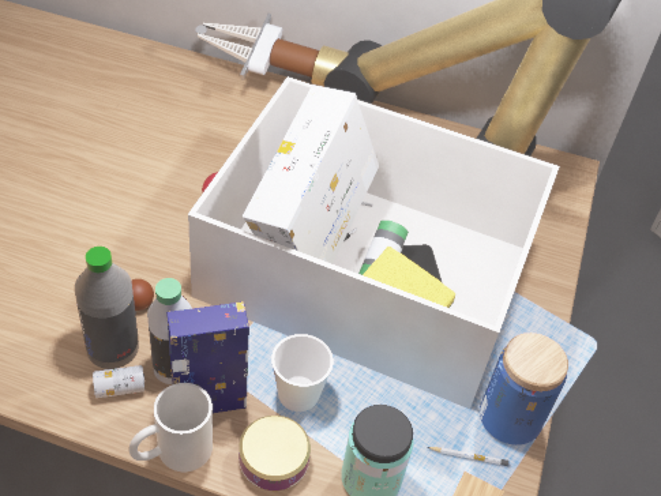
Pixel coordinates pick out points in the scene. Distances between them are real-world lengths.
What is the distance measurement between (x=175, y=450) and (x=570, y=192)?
754 mm

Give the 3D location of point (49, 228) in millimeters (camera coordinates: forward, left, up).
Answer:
(1330, 407, 28)

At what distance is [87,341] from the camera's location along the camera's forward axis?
115.6cm

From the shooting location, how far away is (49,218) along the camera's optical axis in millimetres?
1342

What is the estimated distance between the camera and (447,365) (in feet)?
3.776

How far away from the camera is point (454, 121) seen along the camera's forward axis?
5.150 ft

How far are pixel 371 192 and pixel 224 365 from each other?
44.5 centimetres

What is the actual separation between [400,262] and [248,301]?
0.678ft

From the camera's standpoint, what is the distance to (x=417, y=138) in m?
1.307

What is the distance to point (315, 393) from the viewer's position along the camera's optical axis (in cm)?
113.6

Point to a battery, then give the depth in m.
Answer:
(119,382), 1.143 m

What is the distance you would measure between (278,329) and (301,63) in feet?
1.482

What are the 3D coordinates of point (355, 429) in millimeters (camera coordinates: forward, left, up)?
(1031, -27, -200)

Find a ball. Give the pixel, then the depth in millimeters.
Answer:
(142, 293), 1223 millimeters

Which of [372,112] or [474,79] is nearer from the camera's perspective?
[372,112]

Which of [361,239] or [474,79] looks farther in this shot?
[474,79]

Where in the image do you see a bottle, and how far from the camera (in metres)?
(106,311), 1.095 metres

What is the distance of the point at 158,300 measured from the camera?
1.073 metres

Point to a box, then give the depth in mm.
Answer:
(211, 352), 1056 mm

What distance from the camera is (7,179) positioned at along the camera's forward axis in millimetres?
1385
